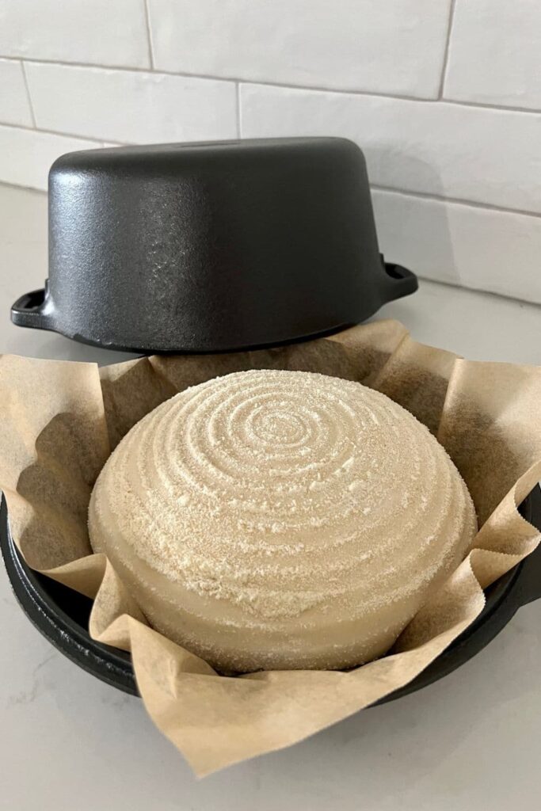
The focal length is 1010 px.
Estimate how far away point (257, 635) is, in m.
0.56
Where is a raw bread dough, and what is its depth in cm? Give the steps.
Pixel: (280, 519)
Edges: (89, 513), (475, 527)
Size in the image = √((475 − 89)² + (527 − 513)²) = 386 px
True size ≈ 22.3 cm
Depth = focal length × true size ÷ size in the image = 1010 × 22.3 ÷ 386 = 58.3 cm
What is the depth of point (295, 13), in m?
0.84
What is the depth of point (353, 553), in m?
0.57
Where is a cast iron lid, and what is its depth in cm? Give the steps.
Pixel: (209, 245)
Edges: (50, 258), (375, 235)
Size in the image = √((375 − 50)² + (258 − 235)²) = 326 px
True size ≈ 23.0 cm
Depth = focal length × true size ÷ size in the image = 1010 × 23.0 ÷ 326 = 71.3 cm
